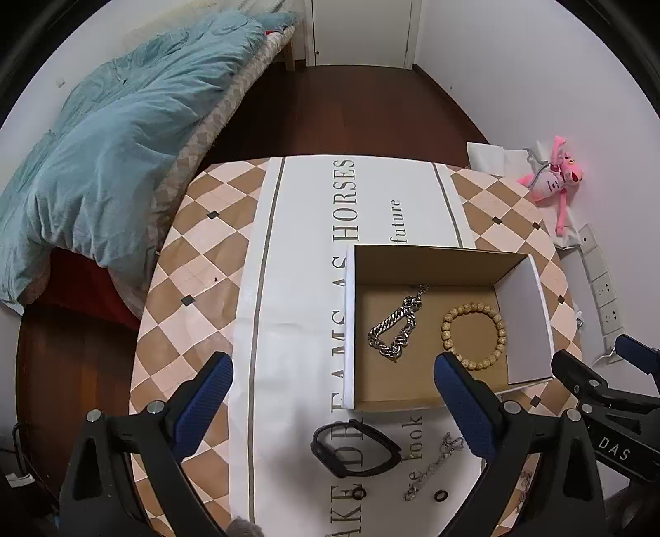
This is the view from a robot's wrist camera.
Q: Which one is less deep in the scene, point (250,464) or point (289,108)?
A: Point (250,464)
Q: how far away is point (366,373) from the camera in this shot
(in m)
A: 0.219 m
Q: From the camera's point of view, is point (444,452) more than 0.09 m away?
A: Yes
